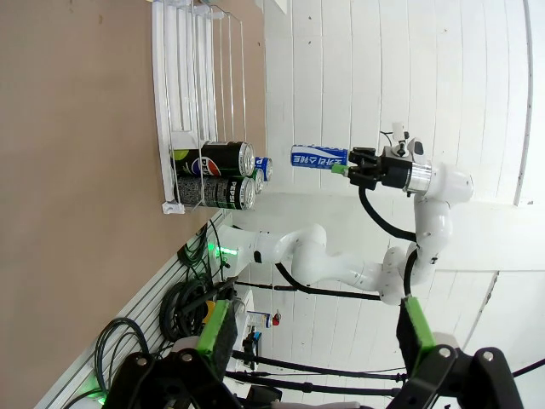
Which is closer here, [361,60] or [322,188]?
[361,60]

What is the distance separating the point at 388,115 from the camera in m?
1.761

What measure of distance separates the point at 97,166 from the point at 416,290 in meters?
2.252

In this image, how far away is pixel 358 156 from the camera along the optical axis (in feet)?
2.295

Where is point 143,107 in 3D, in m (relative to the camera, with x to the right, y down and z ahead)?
(-0.196, -0.152, 0.424)

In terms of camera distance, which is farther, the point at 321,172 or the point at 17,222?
the point at 321,172

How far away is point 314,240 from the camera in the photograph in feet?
3.386

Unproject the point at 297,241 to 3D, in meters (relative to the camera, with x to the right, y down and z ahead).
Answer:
(0.089, 0.118, 1.069)

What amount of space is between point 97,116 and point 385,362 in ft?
8.998

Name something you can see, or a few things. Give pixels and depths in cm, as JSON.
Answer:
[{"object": "held can", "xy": [319, 158], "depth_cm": 69.2}]

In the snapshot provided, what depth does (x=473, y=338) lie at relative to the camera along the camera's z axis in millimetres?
2085

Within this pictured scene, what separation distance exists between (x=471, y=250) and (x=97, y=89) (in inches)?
90.88

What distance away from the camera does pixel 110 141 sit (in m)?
0.365

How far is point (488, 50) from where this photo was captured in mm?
1427

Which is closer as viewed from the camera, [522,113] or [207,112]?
[207,112]

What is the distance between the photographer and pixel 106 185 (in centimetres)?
36.8

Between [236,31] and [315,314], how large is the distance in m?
2.104

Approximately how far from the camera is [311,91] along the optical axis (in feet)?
6.029
